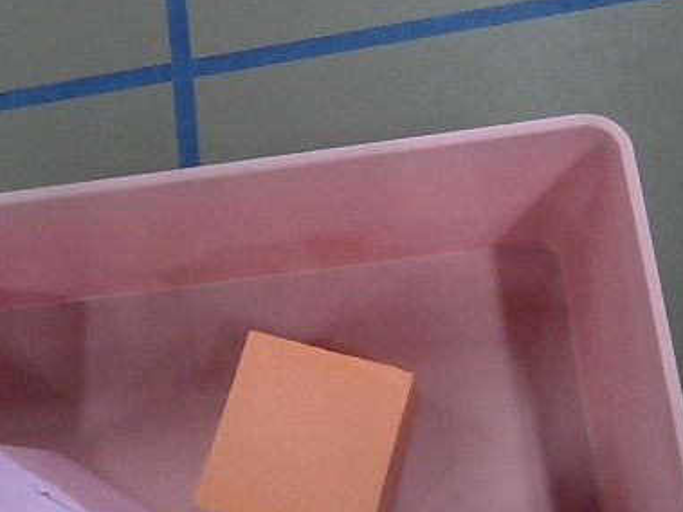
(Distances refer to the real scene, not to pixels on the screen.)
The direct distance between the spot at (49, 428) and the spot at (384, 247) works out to 6.4 in.
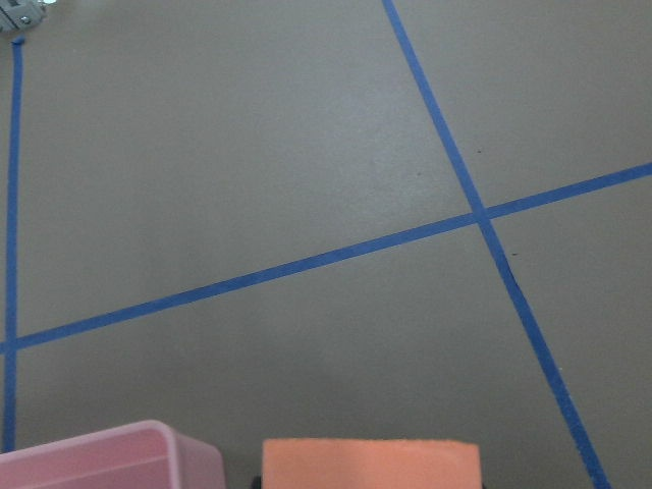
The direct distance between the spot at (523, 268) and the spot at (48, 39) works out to 21.5 in.
